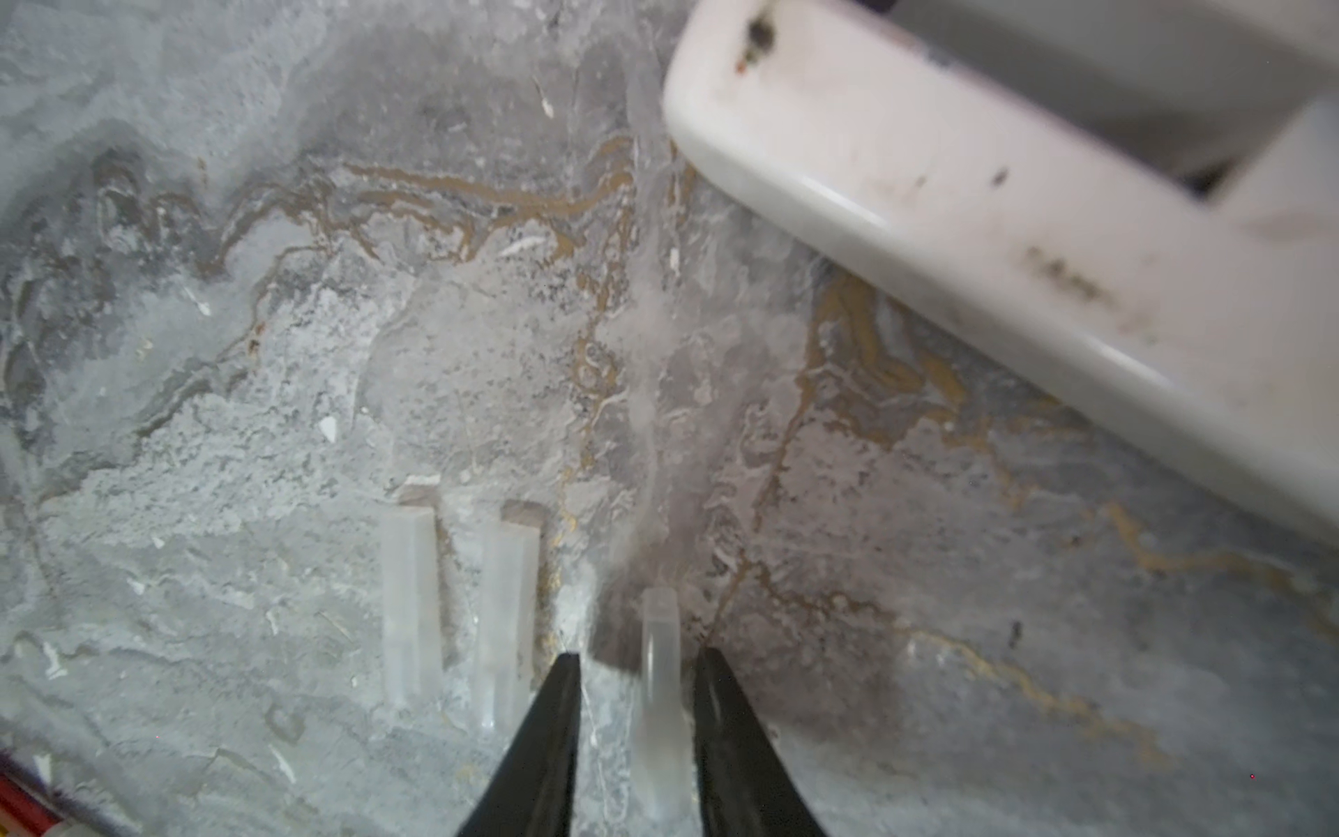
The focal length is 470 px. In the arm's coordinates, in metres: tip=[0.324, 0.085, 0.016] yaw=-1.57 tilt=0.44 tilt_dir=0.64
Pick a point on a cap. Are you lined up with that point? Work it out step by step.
Cap: pixel (660, 688)
Where the gripper would land: (656, 654)
Offset right in the picture ≈ 0.001 m
Offset up in the picture ≈ -0.008 m
Picture right, in the arm's axes = (cos(yaw), sin(yaw)) = (cos(-1.57), sin(-1.57)) = (0.001, -1.000)
Picture up, in the arm's axes = (-sin(yaw), cos(yaw)) = (1.000, 0.001)
Move = offset right × picture right + offset up × picture up = 0.001 × (0.001, -1.000) + (-0.008) × (1.000, 0.001) = (-0.008, -0.001) m
Target = tip + move = (0.324, 0.085) + (-0.008, -0.001) = (0.316, 0.084) m
Length of the move = √((-0.008)² + (-0.001)²) = 0.008 m
Lined up (within 0.02 m)? 0.008 < 0.02, so yes
